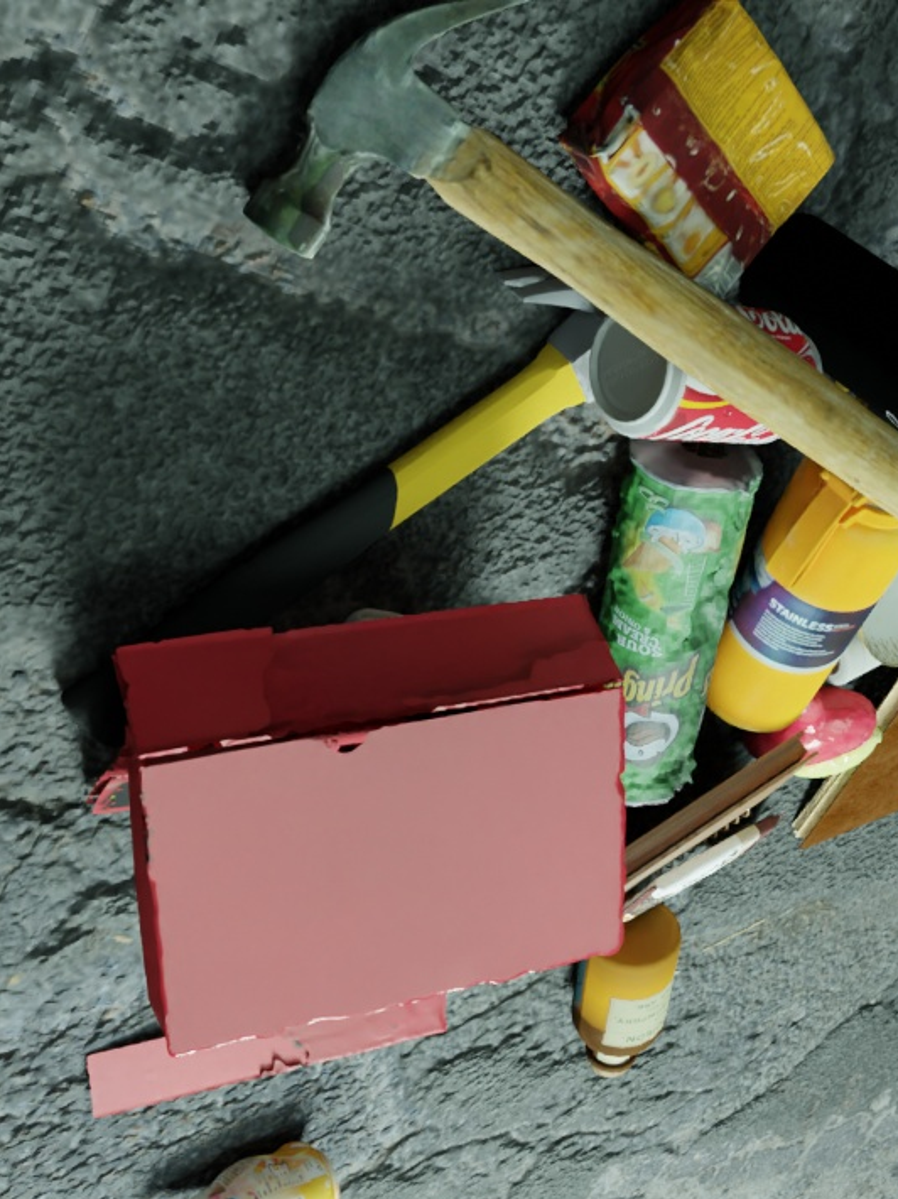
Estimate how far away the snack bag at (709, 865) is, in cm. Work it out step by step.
Edge pixels: (623, 912), (777, 816)
True span parallel to the image plane ~ 12.5 cm
Span in pixels = sqrt((777 - 623)**2 + (912 - 816)**2) = 181 px
Focal length ~ 1550 px
Depth = focal length * true span / span in pixels = 1550 * 12.5 / 181 = 107.0 cm
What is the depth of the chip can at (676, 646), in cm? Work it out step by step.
Edge pixels: (700, 446), (628, 807)
True span parallel to the image plane ~ 20.3 cm
Span in pixels = sqrt((700 - 628)**2 + (807 - 446)**2) = 368 px
Depth = focal length * true span / span in pixels = 1550 * 20.3 / 368 = 85.5 cm
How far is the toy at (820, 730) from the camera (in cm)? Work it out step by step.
Edge pixels: (757, 756), (854, 690)
True span parallel to the image plane ~ 7.7 cm
Span in pixels = sqrt((854 - 757)**2 + (756 - 690)**2) = 117 px
Depth = focal length * true span / span in pixels = 1550 * 7.7 / 117 = 102.0 cm
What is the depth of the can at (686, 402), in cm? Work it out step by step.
Edge pixels: (575, 370), (821, 370)
True span parallel to the image plane ~ 11.5 cm
Span in pixels = 821 - 575 = 246 px
Depth = focal length * true span / span in pixels = 1550 * 11.5 / 246 = 72.5 cm
